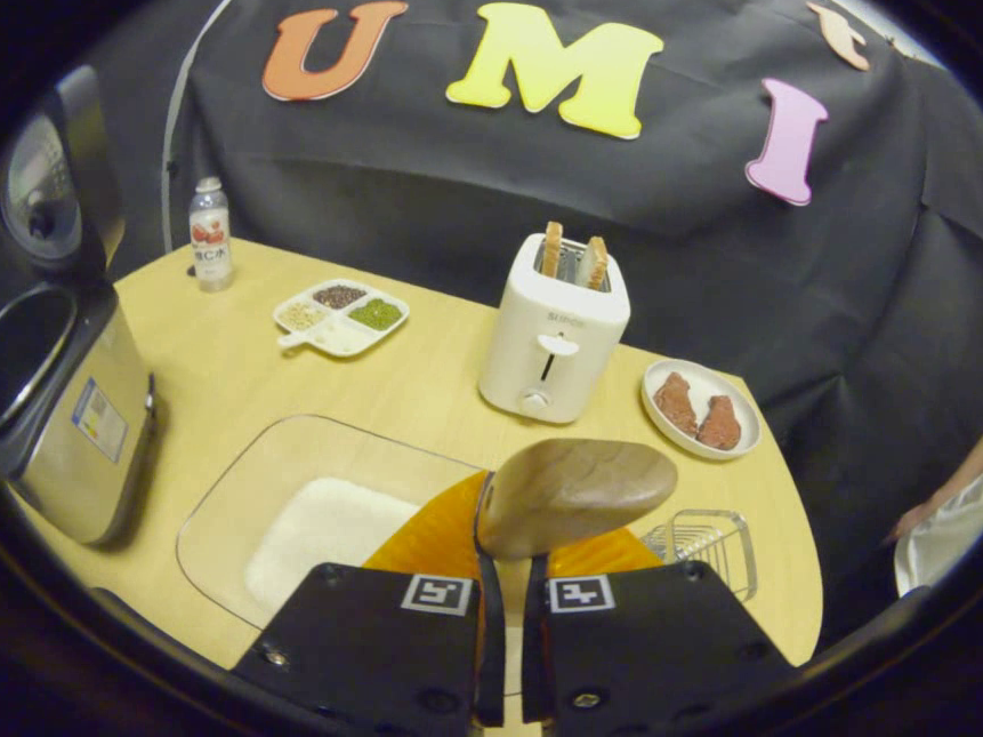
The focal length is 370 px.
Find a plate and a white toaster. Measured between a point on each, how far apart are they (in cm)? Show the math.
Plate: at (707, 384), depth ≈ 50.9 cm
White toaster: at (560, 321), depth ≈ 31.9 cm
Gap across the image ≈ 28.6 cm
Depth gap = 50.9 − 31.9 = 19.0 cm
Distance = √(gap across the image² + depth gap²) = √(28.6² + 19.0²) = 34.3 cm
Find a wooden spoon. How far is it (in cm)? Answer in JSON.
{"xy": [574, 487], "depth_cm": 7.3}
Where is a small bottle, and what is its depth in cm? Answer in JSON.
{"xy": [209, 218], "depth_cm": 35.3}
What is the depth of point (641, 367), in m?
0.541
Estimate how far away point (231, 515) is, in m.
0.182
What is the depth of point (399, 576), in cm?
6.7
